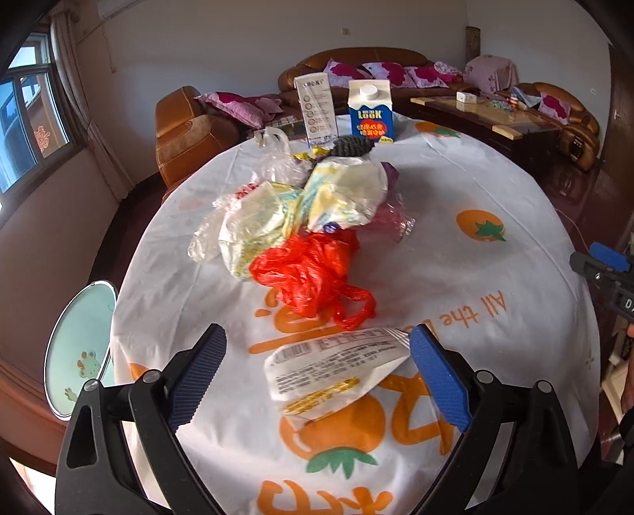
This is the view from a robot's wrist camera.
Query: Could you estimate how far pixel x=503, y=270 is from the camera? I need it in inches. Roughly is fine. Don't use digits.
Result: six inches
Query: How far is pixel x=387, y=452 from where the picture was taken? I need it in inches. Roughly is fine. Don't use digits.
Result: four inches
Query: Give the depth of pixel x=188, y=115 relative to the camera. I need it in inches. Roughly is fine. Don't use digits.
Result: forty-two inches
Query: Pixel x=296, y=357 and pixel x=207, y=305: which one is nearer to the camera?
Result: pixel x=296, y=357
Query: Tell me the distance between the camera and pixel x=125, y=370. I need it in inches. Roughly is fine. Don't use digits.
Result: six inches
Query: How far into the scene is pixel x=257, y=392, counting from the camera? I need it in inches. Roughly is fine. Don't use digits.
Result: five inches
